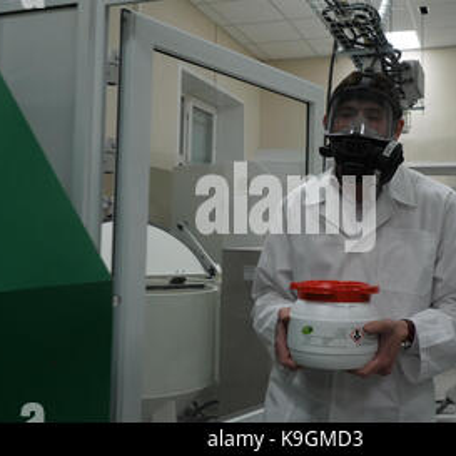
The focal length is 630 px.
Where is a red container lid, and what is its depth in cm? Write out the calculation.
Pixel: (334, 291)
Edges: (291, 288), (378, 291)
Span in pixels = √((378 − 291)² + (291 − 288)²) = 87 px
Physical span ≈ 20.5 cm
Distance = focal length × physical span ÷ span in pixels = 630 × 20.5 ÷ 87 = 148.4 cm
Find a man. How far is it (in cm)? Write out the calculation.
Pixel: (396, 263)
Edges: (366, 420), (386, 79)
Span in pixels = √((386 − 366)² + (420 − 79)²) = 342 px
Physical span ≈ 99.0 cm
Distance = focal length × physical span ÷ span in pixels = 630 × 99.0 ÷ 342 = 182.4 cm
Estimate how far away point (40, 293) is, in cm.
137.7
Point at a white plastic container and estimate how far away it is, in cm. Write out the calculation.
Pixel: (333, 324)
Edges: (324, 368), (339, 283)
Span in pixels = √((339 − 324)² + (368 − 283)²) = 86 px
Physical span ≈ 20.3 cm
Distance = focal length × physical span ÷ span in pixels = 630 × 20.3 ÷ 86 = 148.7 cm
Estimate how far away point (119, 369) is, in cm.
203.8
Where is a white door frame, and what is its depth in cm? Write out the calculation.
Pixel: (137, 171)
Edges: (114, 418), (204, 40)
Span in pixels = √((204 − 114)² + (418 − 40)²) = 389 px
Physical span ≈ 126.5 cm
Distance = focal length × physical span ÷ span in pixels = 630 × 126.5 ÷ 389 = 204.9 cm
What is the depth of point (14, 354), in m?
1.328
